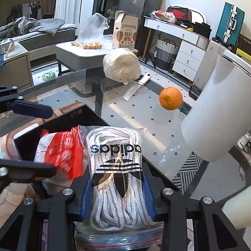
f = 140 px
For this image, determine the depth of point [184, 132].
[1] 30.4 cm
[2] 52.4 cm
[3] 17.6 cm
1
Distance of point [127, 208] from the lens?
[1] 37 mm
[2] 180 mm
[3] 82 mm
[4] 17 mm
3
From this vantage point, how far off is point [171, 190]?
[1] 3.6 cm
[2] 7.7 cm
2
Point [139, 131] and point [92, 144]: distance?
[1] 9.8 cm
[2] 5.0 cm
2
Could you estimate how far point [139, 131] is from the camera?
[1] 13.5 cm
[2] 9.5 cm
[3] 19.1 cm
1
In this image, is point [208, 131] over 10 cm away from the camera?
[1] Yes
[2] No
1
